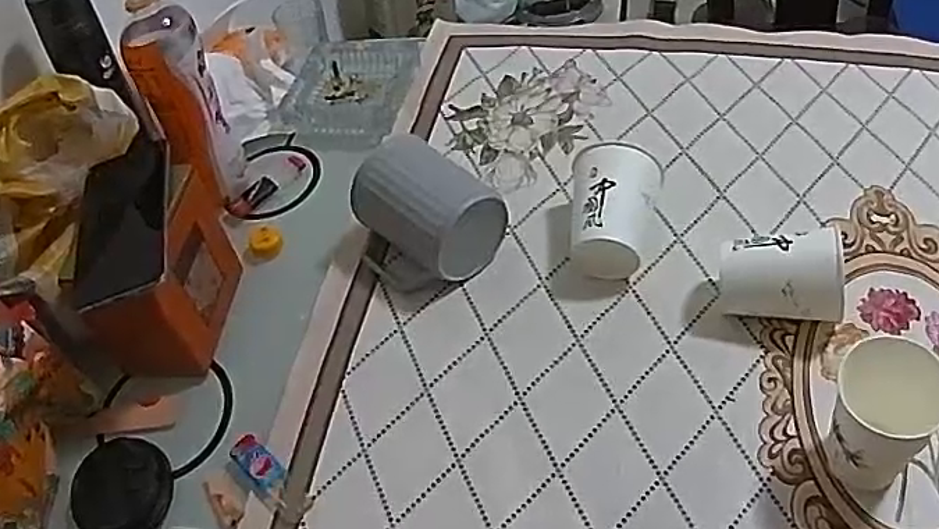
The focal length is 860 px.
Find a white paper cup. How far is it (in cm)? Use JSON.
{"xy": [782, 273], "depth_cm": 59.4}
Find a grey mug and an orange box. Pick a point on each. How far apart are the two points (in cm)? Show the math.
Grey mug: pixel (427, 210), depth ≈ 63.1 cm
Orange box: pixel (163, 262), depth ≈ 53.5 cm
Difference across the image ≈ 17.5 cm
Depth difference = 63.1 - 53.5 = 9.6 cm
Total distance = √(difference across the image² + depth difference²) = √(17.5² + 9.6²) = 20.0 cm
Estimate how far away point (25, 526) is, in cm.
51.7
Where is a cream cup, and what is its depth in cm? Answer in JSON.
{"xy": [889, 408], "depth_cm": 48.4}
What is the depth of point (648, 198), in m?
0.662
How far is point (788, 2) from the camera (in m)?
1.452
